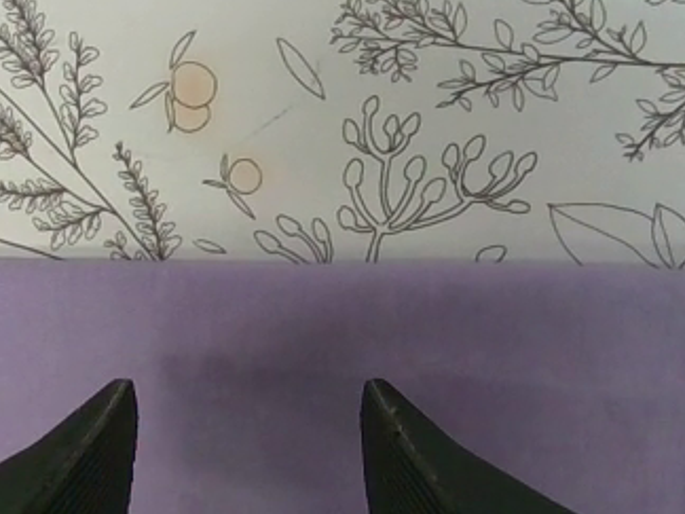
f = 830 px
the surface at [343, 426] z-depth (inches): 6.4
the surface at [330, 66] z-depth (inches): 6.1
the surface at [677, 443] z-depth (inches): 6.0
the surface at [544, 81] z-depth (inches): 5.9
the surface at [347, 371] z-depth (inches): 6.4
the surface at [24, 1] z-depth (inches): 6.5
